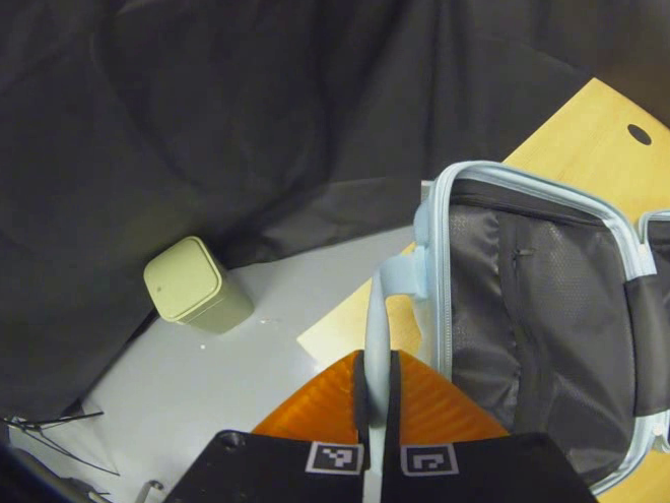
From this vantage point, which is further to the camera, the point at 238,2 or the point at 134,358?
the point at 134,358

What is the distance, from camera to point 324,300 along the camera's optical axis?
1.004 m

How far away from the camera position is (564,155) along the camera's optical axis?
0.336 metres

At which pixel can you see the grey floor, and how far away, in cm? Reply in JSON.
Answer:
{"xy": [213, 382], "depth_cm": 93.1}

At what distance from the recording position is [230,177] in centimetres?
61.8

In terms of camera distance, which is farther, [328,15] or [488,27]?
[488,27]

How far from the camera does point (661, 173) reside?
0.304m

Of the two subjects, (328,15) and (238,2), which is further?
(328,15)

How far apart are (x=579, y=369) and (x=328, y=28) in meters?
0.626

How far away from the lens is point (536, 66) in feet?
1.641

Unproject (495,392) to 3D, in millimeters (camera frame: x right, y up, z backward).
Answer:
(110, -120, -194)

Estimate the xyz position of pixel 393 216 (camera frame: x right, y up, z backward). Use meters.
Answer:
(0.185, 0.125, -1.018)

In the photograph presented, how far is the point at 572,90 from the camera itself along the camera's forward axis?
485mm

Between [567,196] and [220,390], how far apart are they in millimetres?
1065

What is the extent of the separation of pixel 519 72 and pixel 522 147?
40.7 centimetres

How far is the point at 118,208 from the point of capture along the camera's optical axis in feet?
1.616

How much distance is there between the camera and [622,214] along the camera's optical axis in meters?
0.209

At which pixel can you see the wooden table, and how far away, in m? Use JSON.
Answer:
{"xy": [600, 143], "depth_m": 0.339}

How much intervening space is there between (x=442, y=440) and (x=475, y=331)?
5.98 inches
